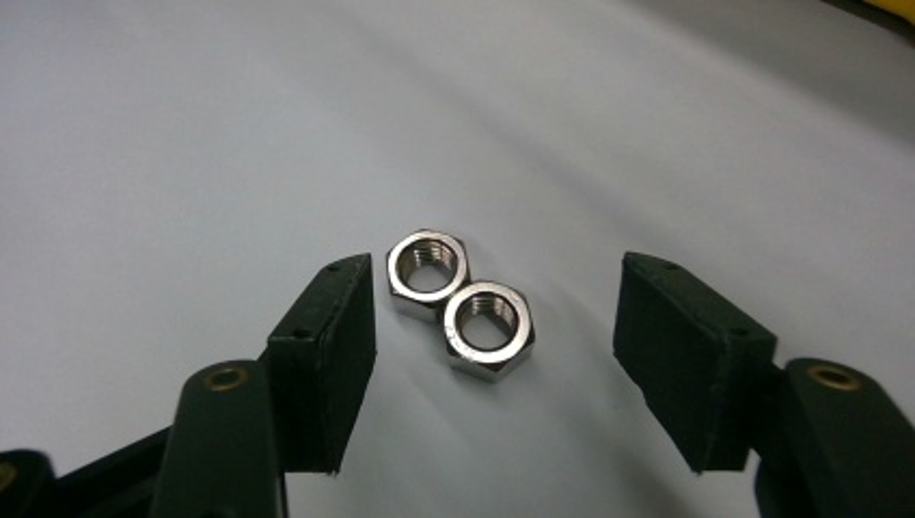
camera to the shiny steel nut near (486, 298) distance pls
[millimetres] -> Estimated at 117 millimetres.
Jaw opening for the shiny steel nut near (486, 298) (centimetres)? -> My estimate is 2.0 centimetres.
